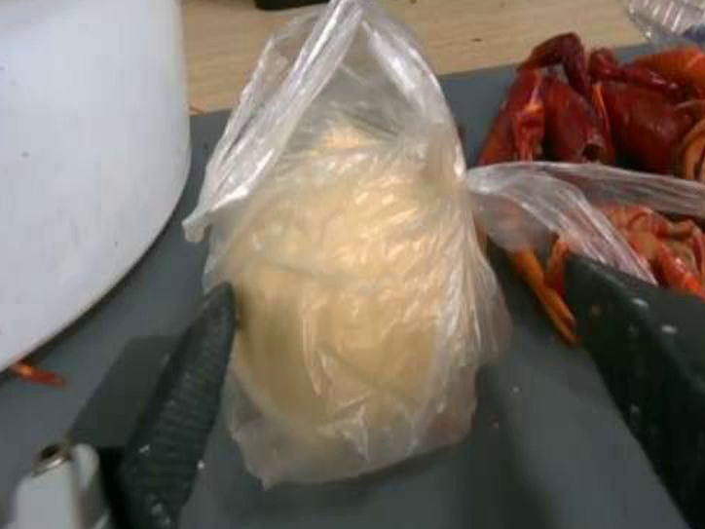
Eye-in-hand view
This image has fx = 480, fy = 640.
<question>So is the white bowl at 18,141 further from the camera than 31 centimetres, would you say?</question>
<answer>No.</answer>
<question>how far is the white bowl at 18,141 from the point at 672,30 in real life
A rough figure will do. Write numbers in words.</question>
<answer>Twenty-five centimetres.</answer>
<question>What is the distance between the camera and the point at 206,76? A rough figure will do. Write numbers in words.</question>
<answer>Thirty centimetres.</answer>
<question>I want to know how far the point at 635,338 is from the camera. A rough figure will do. Write numbers in words.</question>
<answer>Ten centimetres.</answer>
